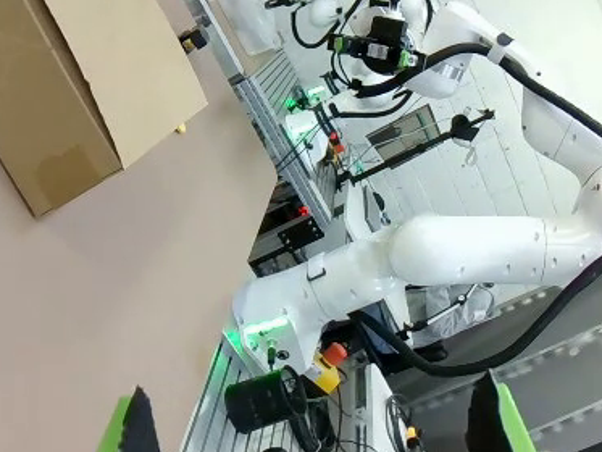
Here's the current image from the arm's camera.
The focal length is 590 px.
Could you estimate how far the point at (31, 92) is from the camera? 14.4 in.
Could you estimate how far the point at (484, 212) is from the camera? 140.7 in.
Could you estimate how far the point at (336, 209) is from the camera? 86.4 in.
Could you estimate how far the point at (188, 443) is from the camera? 27.9 in.
Could you estimate how far the point at (549, 439) is from the camera? 109.2 in.
Could you estimate how far the point at (536, 247) is from the camera? 32.6 in.
